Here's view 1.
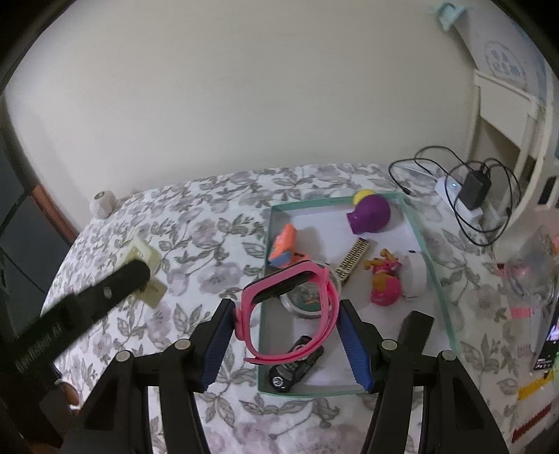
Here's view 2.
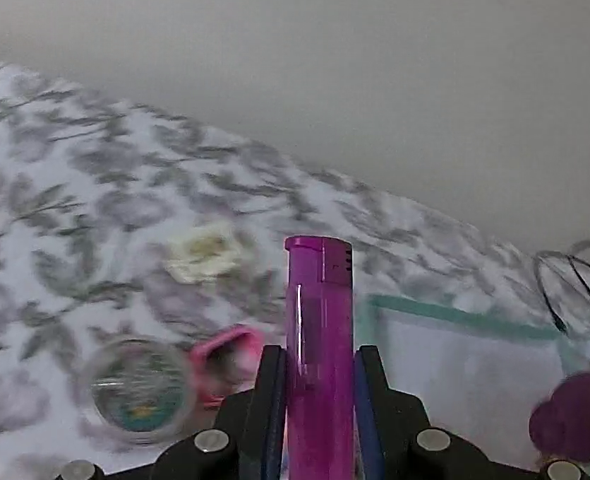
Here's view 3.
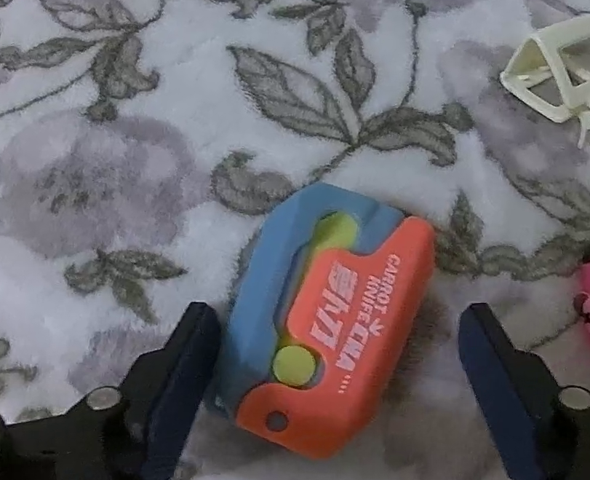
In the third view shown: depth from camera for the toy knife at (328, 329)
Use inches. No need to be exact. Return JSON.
{"result_in": 4}
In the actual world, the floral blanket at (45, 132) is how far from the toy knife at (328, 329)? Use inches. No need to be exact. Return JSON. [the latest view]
{"result_in": 5}
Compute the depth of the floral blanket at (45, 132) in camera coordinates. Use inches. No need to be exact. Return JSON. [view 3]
{"result_in": 5}
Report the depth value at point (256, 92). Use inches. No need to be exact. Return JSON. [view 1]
{"result_in": 15}
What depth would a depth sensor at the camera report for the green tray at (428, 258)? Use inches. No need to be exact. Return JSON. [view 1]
{"result_in": 9}
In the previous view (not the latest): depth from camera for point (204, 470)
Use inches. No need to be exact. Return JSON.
{"result_in": 3}
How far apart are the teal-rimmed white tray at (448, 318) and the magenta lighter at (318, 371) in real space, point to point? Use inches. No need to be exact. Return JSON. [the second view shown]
{"result_in": 11}
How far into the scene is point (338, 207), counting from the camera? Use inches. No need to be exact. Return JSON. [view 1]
{"result_in": 14}
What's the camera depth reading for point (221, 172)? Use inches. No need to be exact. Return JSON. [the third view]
{"result_in": 5}
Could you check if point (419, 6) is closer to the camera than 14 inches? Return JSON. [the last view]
{"result": true}
